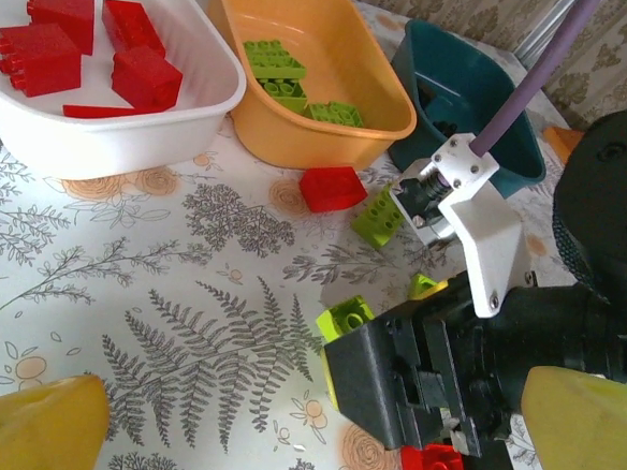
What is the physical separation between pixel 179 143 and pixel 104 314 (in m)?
0.122

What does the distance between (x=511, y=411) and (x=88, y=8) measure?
0.384m

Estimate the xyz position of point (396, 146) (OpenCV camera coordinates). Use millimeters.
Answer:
(84, -89, 423)

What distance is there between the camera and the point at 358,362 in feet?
0.634

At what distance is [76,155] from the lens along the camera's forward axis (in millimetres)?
239

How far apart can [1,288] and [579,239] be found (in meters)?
0.259

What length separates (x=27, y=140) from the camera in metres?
0.228

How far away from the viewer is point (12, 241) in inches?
9.15

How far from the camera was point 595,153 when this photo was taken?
0.110 meters

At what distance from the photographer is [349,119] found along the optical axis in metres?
0.424

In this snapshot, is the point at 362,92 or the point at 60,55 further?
the point at 362,92

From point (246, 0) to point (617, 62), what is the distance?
2.185 ft

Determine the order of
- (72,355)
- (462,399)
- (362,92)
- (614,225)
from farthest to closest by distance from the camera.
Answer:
(362,92) → (72,355) → (462,399) → (614,225)

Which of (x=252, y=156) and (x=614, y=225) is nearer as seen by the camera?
(x=614, y=225)

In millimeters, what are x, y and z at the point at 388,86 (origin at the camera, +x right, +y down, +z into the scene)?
(72, -144, 406)

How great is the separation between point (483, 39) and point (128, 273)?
811 millimetres

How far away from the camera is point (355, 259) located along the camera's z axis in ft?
1.117

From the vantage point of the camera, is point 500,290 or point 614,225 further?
point 500,290

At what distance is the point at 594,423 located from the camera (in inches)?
2.83

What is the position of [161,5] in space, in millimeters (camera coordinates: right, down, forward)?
(-129, -194, 351)

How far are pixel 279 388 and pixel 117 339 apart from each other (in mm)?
98

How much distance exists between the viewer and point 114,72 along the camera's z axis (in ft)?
1.021

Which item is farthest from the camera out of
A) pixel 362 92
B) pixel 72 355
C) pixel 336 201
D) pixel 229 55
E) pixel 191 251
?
pixel 362 92
